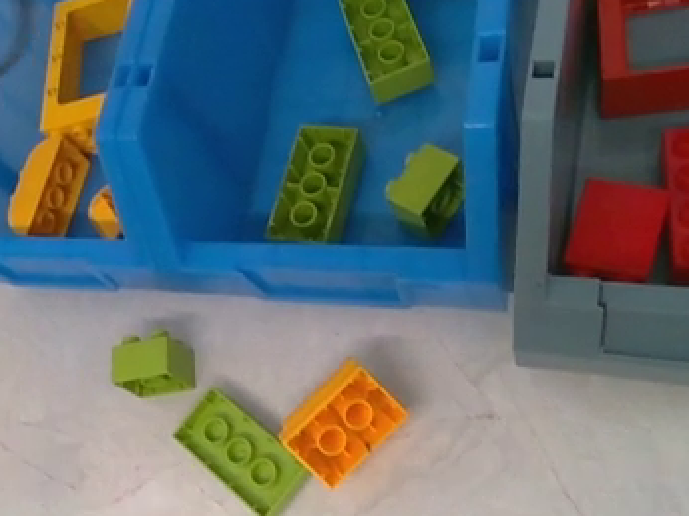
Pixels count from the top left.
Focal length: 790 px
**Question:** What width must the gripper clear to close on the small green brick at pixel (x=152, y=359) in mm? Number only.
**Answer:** 41

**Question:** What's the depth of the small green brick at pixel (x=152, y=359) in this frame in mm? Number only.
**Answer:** 377

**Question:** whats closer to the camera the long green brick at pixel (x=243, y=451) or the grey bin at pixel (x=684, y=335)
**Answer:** grey bin

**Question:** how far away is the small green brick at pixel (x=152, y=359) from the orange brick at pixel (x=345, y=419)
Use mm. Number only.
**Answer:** 99

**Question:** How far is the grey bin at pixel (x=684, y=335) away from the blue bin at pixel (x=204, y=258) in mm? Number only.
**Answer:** 193

